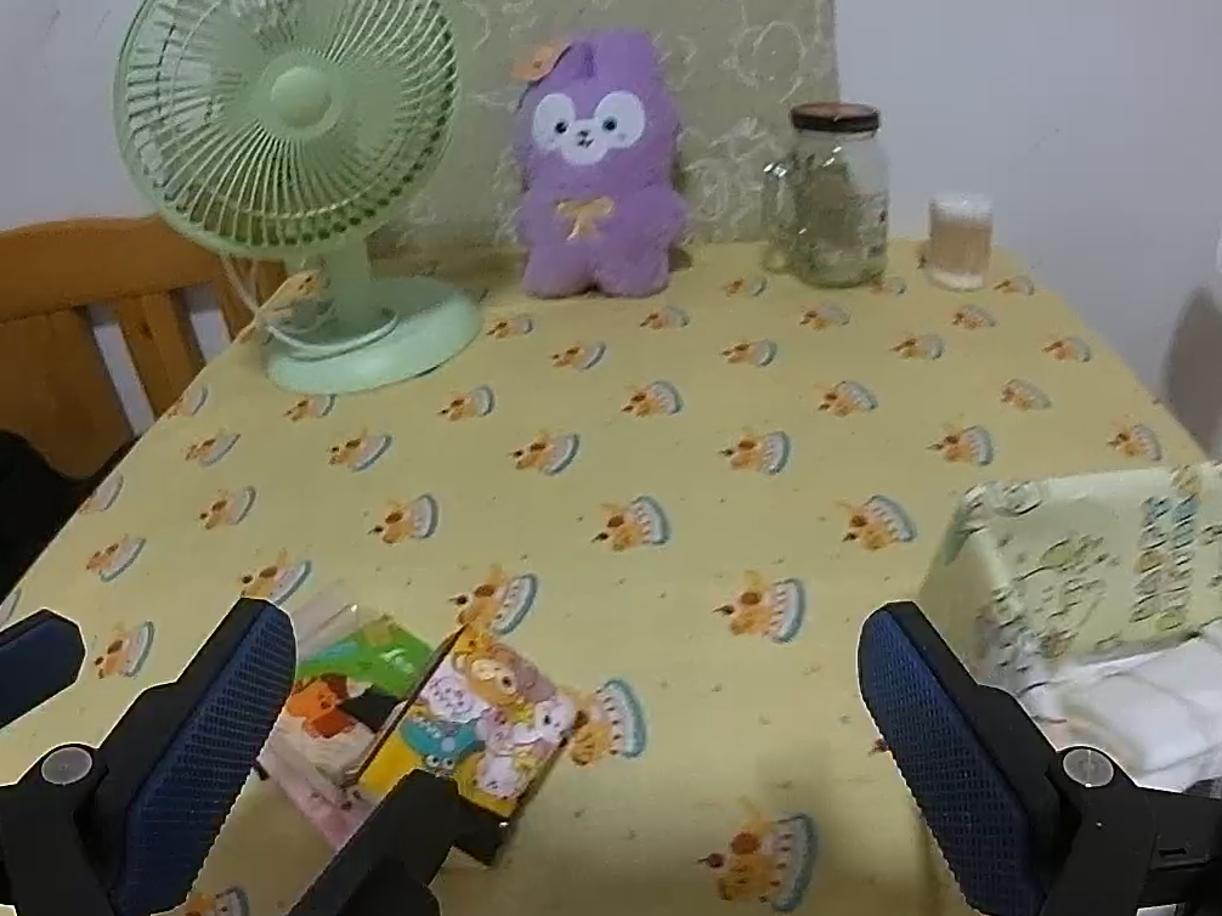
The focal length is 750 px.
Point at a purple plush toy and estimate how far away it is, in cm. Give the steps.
Pixel: (597, 126)
Edge pixels: (523, 170), (672, 160)
Apparent span = √((672 - 523)² + (170 - 160)²) = 149 px
Actual span ≈ 12.1 cm
Distance = focal length × actual span / apparent span = 750 × 12.1 / 149 = 60.9 cm
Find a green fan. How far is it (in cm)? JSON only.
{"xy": [287, 77], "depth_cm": 36.6}
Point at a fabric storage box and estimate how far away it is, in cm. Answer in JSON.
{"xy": [1082, 565], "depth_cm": 20.0}
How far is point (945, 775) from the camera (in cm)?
7.9
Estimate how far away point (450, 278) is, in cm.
67.0
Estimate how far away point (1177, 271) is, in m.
0.626
